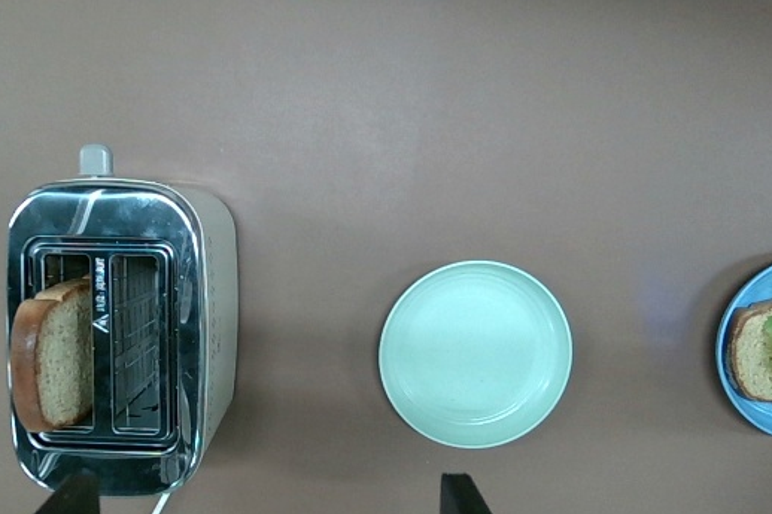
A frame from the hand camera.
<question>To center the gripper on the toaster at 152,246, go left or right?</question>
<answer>Left</answer>
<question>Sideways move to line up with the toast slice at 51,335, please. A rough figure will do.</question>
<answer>Left 17 centimeters</answer>
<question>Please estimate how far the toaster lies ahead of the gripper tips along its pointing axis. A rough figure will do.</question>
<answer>27 centimeters</answer>
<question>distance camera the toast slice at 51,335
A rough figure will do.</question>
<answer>41 centimeters</answer>
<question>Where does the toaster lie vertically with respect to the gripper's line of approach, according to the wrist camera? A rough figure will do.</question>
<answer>Up 5 centimeters</answer>
